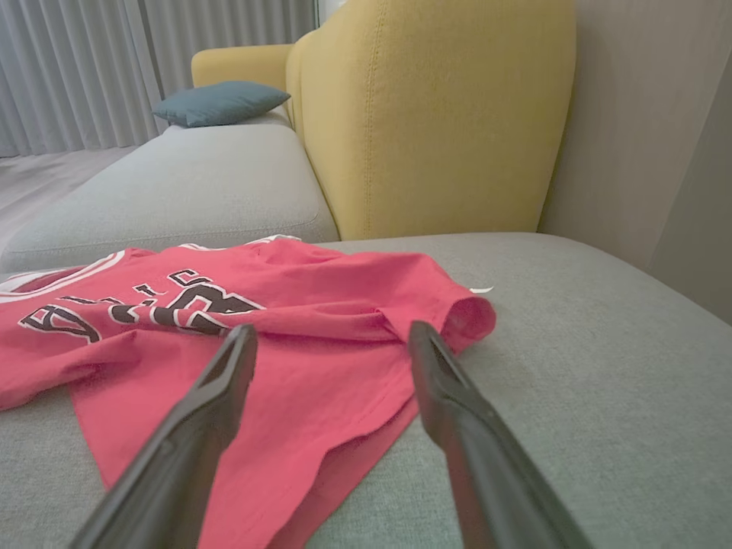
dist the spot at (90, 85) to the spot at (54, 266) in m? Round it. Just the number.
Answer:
3.44
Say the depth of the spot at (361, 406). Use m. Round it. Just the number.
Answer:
0.21
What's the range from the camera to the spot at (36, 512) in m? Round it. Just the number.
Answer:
0.15
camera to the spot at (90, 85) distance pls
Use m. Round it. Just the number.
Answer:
2.99
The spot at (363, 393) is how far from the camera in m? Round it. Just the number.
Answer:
0.22
